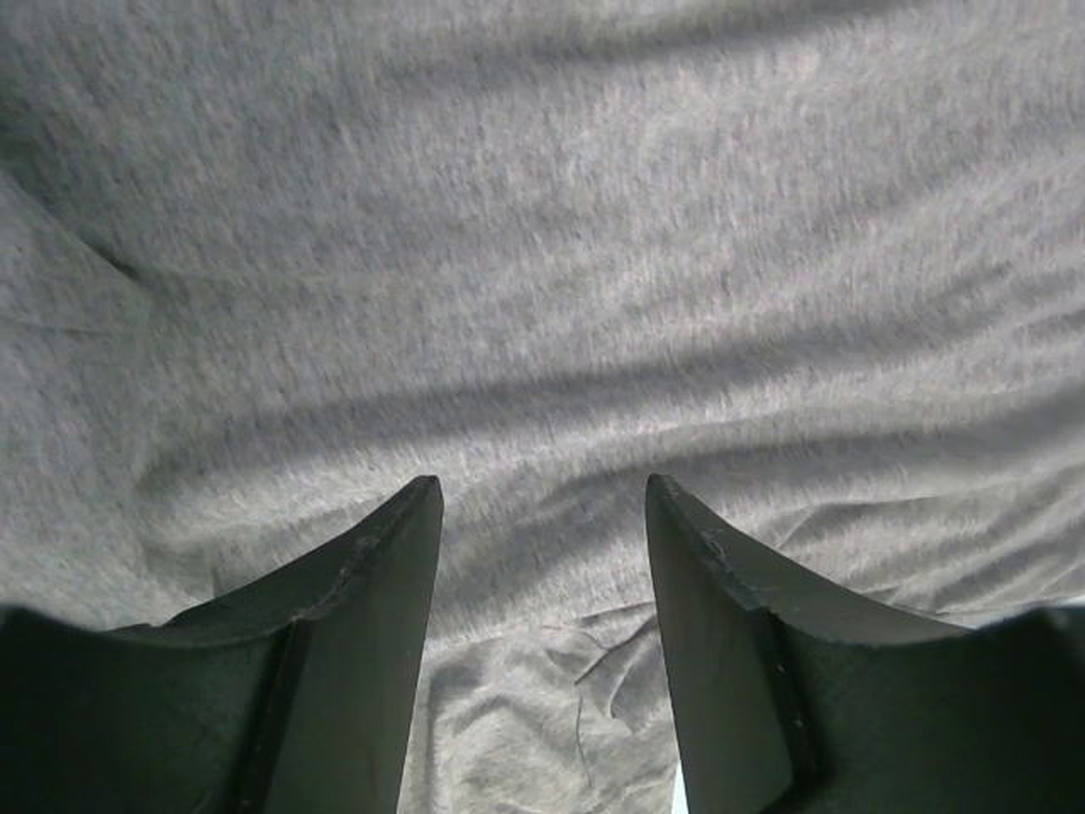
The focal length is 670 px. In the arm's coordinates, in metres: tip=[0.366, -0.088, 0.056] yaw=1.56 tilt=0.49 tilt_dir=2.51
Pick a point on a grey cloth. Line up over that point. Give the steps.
Grey cloth: at (539, 253)
Spot straight below the gripper: (495, 407)
Offset right in the picture ≈ 0.013 m
Offset up in the picture ≈ 0.041 m
Picture right, in the arm's axes = (cos(yaw), sin(yaw)) = (cos(1.56), sin(1.56)) = (0.011, 1.000)
Picture up, in the arm's axes = (-sin(yaw), cos(yaw)) = (-1.000, 0.011)
Move = offset right × picture right + offset up × picture up = 0.013 × (0.011, 1.000) + 0.041 × (-1.000, 0.011) = (-0.041, 0.013) m
Goal = tip + move = (0.366, -0.088) + (-0.041, 0.013) = (0.325, -0.075) m
Distance to move = √((-0.041)² + 0.013²) = 0.043 m
Lined up to begin with (within 0.02 m)? 0.043 ≥ 0.02, so no
